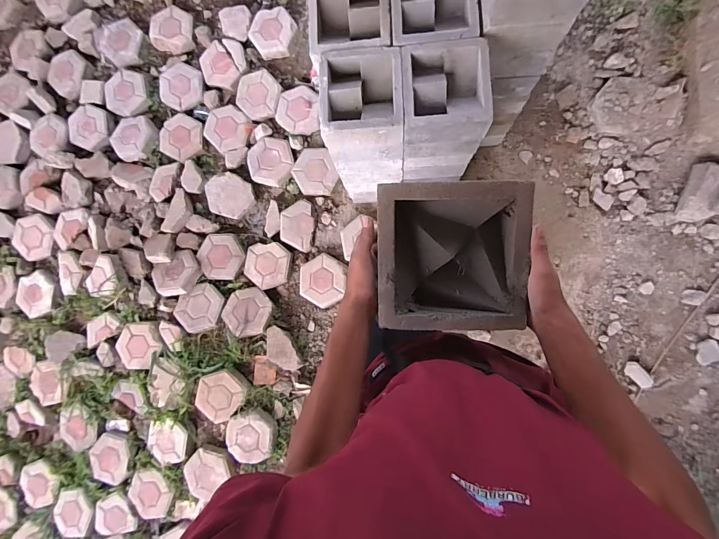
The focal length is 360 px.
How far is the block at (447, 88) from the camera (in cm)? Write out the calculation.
Edge pixels: (452, 41), (452, 152)
Real span ≈ 27.1 cm
Span in the image = 152 - 41 = 111 px
Distance from the camera = focal length × real span / span in the image = 360 × 27.1 / 111 = 87.9 cm
